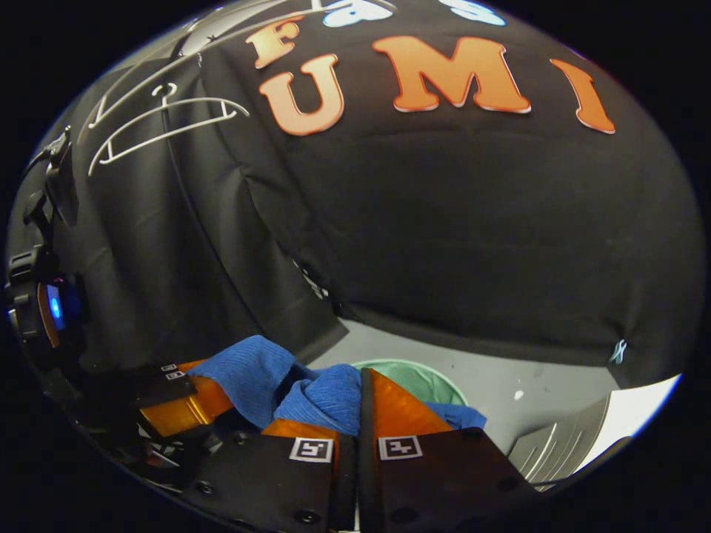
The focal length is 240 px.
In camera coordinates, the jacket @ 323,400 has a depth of 0.100 m.
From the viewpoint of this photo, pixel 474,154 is 0.528 m away.
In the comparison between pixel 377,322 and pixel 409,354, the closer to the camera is pixel 409,354.
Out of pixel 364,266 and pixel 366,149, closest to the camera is pixel 366,149.
